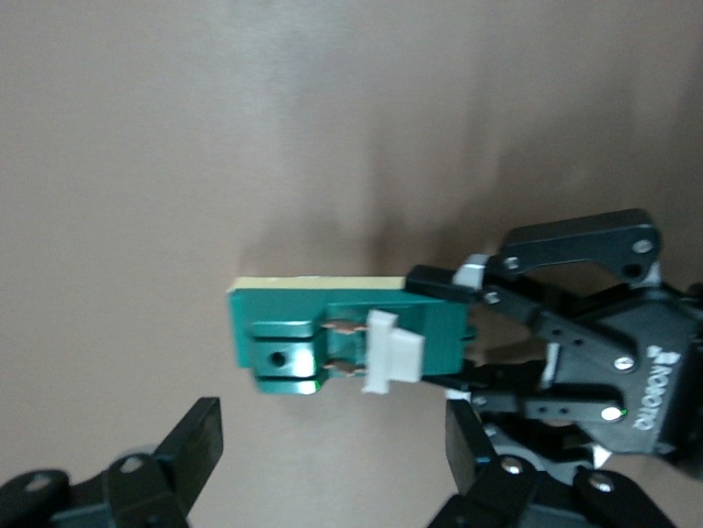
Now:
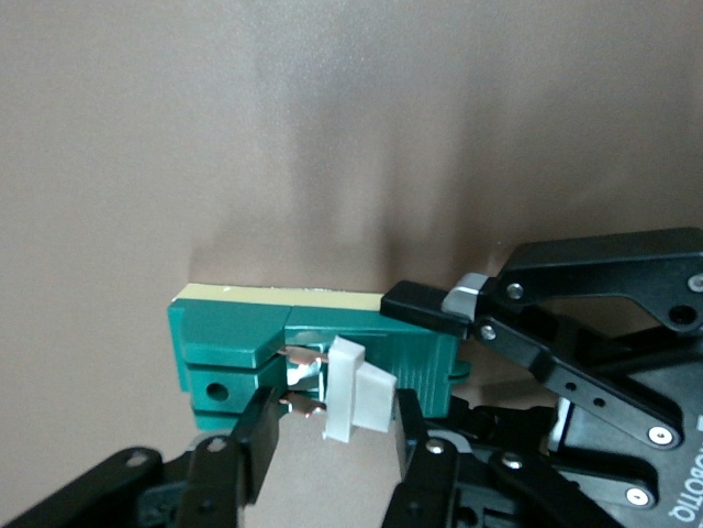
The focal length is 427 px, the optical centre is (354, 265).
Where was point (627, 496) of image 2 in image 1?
[602, 415]
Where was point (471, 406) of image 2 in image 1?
[479, 365]
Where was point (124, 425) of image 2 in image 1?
[180, 405]
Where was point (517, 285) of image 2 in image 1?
[514, 258]
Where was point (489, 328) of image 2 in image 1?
[494, 293]
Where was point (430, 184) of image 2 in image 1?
[437, 185]
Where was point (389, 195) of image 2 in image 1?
[404, 195]
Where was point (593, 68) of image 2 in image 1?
[559, 90]
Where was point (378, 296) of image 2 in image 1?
[398, 278]
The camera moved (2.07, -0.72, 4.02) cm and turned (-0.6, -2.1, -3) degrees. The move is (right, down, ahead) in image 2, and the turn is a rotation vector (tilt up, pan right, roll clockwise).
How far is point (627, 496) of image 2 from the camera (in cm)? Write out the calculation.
Match in image 1: (602, 415)
Lens distortion: small
With the camera's turn undone = (602, 415) rotated by (0.6, 2.1, 3) degrees = (614, 427)
Disparity in y = 427 - 496 = -69 px
Pixels from centre = 427 - 265 = 162 px
Depth = (focal length · move down - pixels from centre · move ahead) / disparity = (427 · (-0.72) - 162 · 4.02) / (-69) = (-307.44 - 651.24) / (-69) = -958.68 / (-69) = 13.9 cm
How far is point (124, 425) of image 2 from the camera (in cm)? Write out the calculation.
Match in image 1: (180, 405)
Lens distortion: small
With the camera's turn undone = (180, 405) rotated by (0.6, 2.1, 3) degrees = (192, 389)
Disparity in x = 192 - 124 = 68 px
Pixels from centre = 192 - 354 = -162 px
Depth = (focal length · move right - pixels from centre · move ahead) / disparity = (427 · 2.07 - (-162) · 4.02) / 68 = (883.89 - (-651.24)) / 68 = 1535.13 / 68 = 22.6 cm
